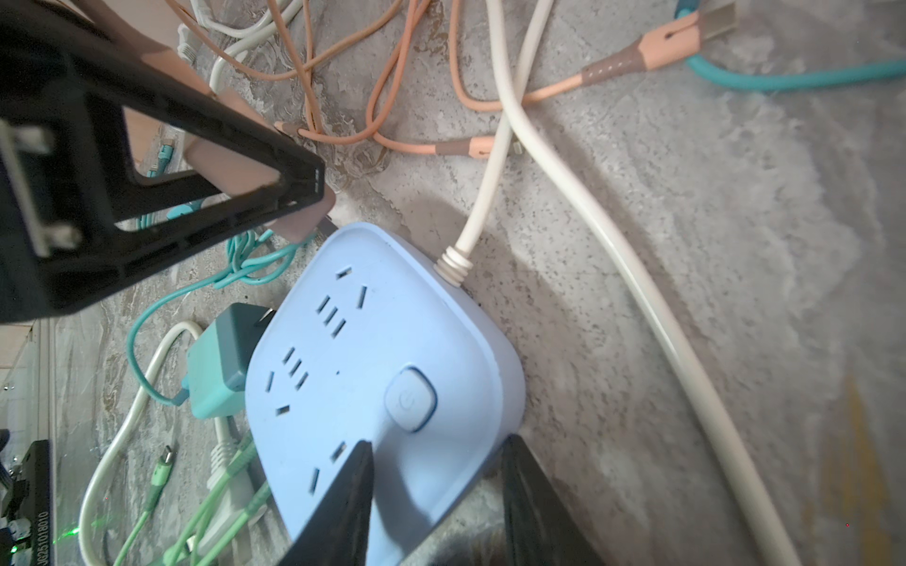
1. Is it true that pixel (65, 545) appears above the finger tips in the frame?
no
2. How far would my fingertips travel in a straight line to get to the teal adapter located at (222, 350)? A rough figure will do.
approx. 12 cm
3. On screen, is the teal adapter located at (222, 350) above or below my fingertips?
above
